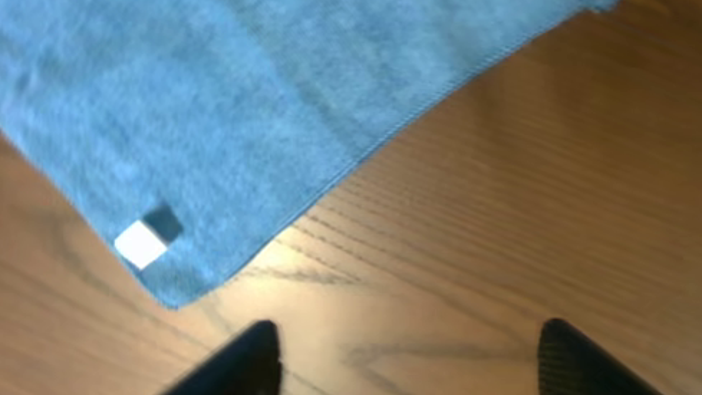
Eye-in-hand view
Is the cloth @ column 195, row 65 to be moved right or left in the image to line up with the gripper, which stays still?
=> right
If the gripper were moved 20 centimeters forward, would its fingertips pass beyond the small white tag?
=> yes
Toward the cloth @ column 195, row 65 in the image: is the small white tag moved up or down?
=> up
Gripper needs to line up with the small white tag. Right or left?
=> left
